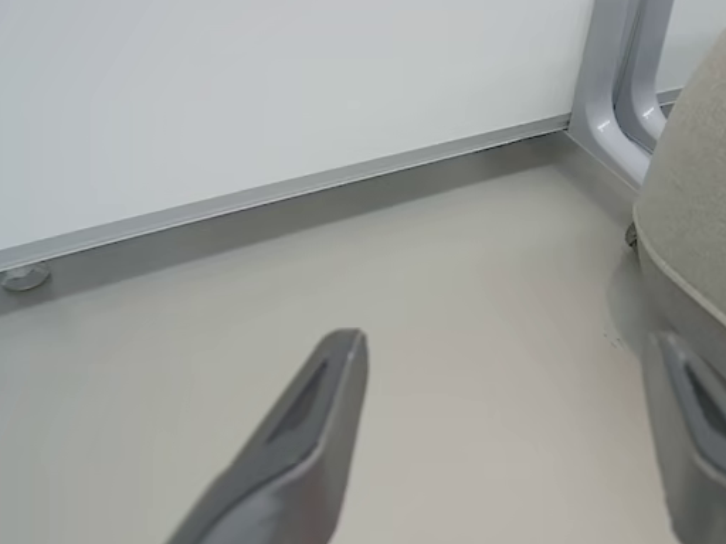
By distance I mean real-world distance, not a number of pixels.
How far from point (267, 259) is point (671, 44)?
528mm

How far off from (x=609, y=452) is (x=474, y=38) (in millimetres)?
398

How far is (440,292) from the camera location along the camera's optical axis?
0.67 m

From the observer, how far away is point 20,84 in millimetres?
518

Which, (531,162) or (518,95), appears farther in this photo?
(531,162)

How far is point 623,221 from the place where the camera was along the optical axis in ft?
2.44

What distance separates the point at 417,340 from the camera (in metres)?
0.62

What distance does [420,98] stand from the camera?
2.198 ft

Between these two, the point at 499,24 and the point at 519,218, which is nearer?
the point at 499,24

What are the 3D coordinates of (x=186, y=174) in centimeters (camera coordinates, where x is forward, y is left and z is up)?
(61.7, 14.3, 8.1)

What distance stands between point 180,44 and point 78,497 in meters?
0.34

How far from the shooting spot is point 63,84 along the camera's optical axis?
20.86 inches

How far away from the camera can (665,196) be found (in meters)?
0.51

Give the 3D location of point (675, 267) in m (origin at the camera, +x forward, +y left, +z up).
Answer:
(0.512, -0.245, 0.005)

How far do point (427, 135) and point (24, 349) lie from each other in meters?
0.41

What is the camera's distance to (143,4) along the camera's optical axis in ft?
1.70

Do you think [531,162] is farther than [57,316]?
Yes

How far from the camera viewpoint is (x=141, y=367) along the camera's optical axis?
0.60 metres

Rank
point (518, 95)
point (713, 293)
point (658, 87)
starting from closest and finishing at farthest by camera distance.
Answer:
point (713, 293), point (518, 95), point (658, 87)

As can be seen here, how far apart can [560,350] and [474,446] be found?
0.443ft

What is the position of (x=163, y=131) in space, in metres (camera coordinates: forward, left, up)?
(0.584, 0.152, 0.110)

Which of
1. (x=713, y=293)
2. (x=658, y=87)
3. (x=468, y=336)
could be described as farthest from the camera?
(x=658, y=87)

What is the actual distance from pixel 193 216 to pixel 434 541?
0.35 m
